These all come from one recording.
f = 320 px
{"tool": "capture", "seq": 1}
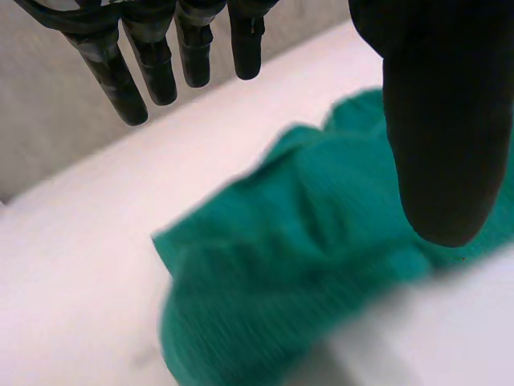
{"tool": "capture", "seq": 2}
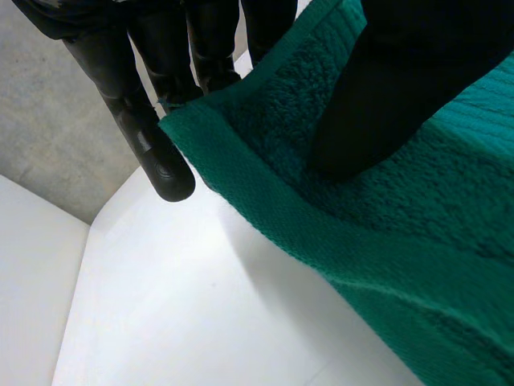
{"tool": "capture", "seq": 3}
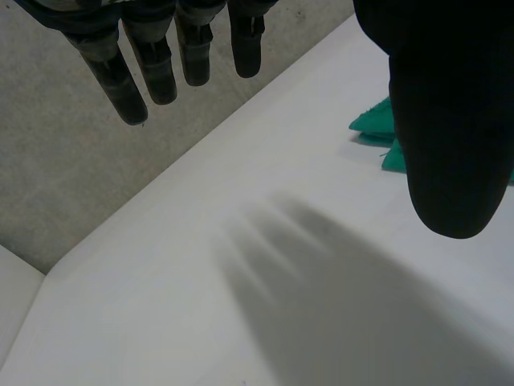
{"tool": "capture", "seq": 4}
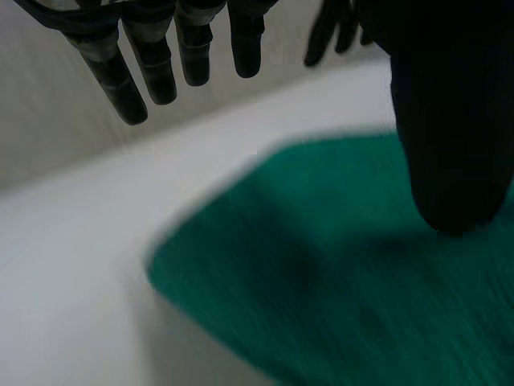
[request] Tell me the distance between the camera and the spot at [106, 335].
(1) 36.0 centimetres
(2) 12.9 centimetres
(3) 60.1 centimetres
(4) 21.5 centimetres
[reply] 4
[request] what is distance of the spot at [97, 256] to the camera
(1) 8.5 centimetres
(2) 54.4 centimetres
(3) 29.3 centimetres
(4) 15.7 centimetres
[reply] 3
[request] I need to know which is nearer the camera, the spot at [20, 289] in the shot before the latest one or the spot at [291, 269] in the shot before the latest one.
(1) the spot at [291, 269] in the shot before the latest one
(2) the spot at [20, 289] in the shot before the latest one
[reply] 1
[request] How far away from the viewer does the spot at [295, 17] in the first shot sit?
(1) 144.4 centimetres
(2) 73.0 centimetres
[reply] 2
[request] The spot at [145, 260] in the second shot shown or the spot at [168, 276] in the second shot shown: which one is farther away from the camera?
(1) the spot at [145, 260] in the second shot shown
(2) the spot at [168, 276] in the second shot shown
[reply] 1
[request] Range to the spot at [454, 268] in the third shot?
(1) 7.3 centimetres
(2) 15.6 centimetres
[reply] 2
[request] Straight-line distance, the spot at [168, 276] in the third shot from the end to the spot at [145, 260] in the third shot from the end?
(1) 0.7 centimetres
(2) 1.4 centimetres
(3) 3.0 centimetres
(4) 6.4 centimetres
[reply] 4
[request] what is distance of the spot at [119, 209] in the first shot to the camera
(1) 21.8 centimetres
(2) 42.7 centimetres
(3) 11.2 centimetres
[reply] 2
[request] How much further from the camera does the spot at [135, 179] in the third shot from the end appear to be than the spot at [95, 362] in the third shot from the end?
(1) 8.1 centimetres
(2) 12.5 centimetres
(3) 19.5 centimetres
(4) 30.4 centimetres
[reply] 4
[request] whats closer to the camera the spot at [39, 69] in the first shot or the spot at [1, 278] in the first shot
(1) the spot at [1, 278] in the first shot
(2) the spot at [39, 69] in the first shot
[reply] 1
